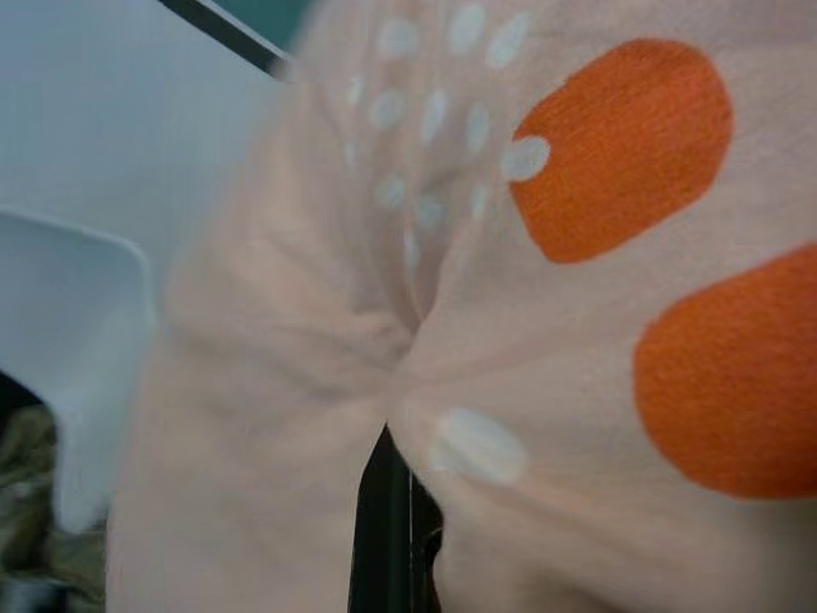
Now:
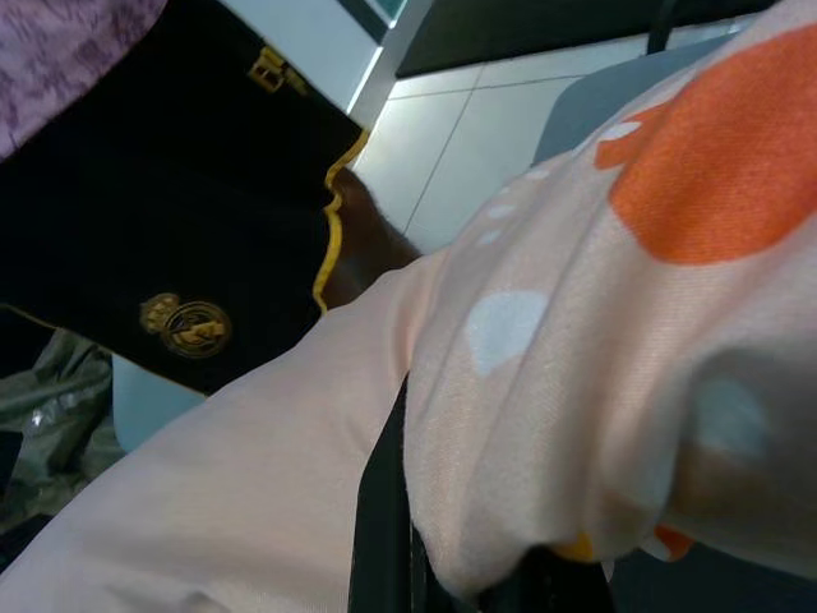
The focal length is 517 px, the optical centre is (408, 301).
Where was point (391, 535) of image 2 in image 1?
on the gripper
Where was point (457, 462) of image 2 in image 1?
moved
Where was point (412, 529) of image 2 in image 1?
moved
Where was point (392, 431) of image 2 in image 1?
on the gripper
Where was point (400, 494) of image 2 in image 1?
on the gripper
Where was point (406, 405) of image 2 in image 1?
on the gripper
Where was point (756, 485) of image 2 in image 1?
out of view
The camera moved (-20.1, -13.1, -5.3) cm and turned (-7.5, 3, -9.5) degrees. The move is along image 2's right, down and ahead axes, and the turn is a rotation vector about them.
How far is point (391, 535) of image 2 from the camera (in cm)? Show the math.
In image 1: it moves with the camera, so can't triangulate
Depth by eye: about 6.4 cm
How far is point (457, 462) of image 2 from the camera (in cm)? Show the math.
In image 1: it moved, so can't triangulate
Depth by eye: about 6.2 cm
